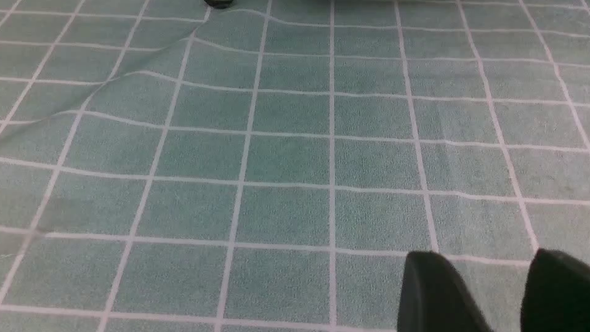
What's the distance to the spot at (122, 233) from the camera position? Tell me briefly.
It's roughly 10.8 in from the lens.

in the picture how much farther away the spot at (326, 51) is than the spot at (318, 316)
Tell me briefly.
Around 5.7 in deeper.

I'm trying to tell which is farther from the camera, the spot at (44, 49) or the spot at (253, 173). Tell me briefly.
The spot at (44, 49) is further away.

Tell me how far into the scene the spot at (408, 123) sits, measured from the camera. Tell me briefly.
13.3 in, roughly.

